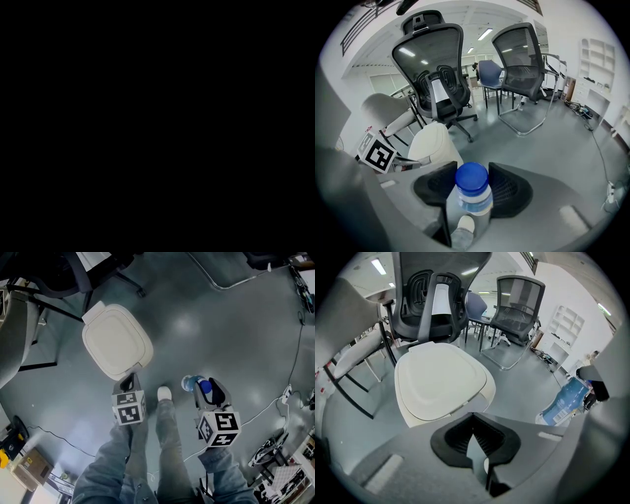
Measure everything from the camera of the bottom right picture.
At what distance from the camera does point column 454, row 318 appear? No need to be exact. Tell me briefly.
Maybe 359 mm.

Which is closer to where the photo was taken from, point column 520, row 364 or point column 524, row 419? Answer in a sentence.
Pretty sure it's point column 524, row 419.

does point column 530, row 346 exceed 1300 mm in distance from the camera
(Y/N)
Y

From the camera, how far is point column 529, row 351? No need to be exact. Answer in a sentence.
The depth is 1693 mm.

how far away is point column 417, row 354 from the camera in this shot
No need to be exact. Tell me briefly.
Somewhere near 187 mm.

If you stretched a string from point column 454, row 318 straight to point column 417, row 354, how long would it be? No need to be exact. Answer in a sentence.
I'd say 325 mm.

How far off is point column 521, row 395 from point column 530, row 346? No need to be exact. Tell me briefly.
Somewhere around 2091 mm.

